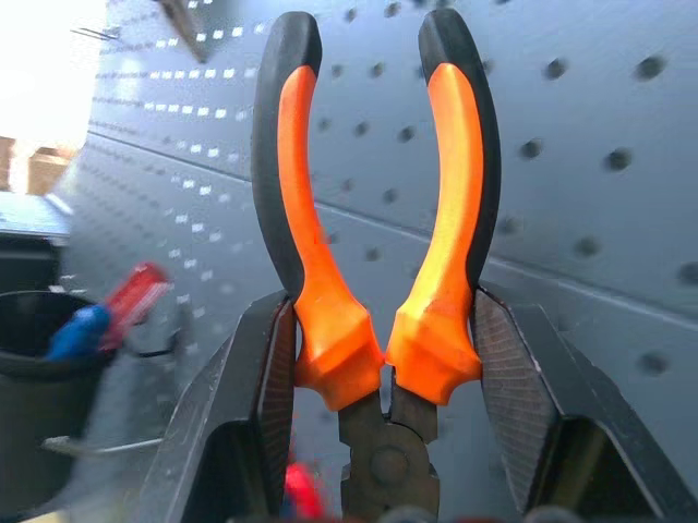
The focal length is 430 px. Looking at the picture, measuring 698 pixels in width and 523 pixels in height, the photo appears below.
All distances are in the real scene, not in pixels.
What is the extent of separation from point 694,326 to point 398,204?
96mm

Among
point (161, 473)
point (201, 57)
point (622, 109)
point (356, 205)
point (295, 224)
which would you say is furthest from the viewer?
point (201, 57)

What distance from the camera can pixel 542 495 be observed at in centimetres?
6.5

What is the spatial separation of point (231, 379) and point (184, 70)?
0.291 meters

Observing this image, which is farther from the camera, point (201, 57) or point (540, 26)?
point (201, 57)

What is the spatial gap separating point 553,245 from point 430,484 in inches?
3.12

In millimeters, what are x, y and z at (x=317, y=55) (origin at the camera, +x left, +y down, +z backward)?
(6, -42, -88)

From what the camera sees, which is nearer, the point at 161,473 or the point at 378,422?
the point at 161,473

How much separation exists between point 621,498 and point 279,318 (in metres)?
0.058

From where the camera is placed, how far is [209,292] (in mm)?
258

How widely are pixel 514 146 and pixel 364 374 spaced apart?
9.1 centimetres

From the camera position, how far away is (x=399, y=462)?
8.3 cm

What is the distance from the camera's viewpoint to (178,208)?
11.58 inches

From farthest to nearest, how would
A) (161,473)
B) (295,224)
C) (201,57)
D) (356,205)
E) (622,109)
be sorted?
(201,57), (356,205), (622,109), (295,224), (161,473)

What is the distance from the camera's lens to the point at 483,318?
8.7cm

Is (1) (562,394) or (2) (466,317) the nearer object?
(1) (562,394)

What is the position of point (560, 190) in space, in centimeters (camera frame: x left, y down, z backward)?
(-6.3, -2.1, -12.6)

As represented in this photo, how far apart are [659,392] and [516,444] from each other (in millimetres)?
65

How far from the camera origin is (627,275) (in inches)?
4.51

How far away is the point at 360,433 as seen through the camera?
8.4 cm

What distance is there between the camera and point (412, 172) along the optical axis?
16.0 centimetres

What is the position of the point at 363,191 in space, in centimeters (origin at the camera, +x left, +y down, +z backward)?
(-0.8, -2.9, -17.6)

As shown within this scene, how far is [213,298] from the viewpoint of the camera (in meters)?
0.255
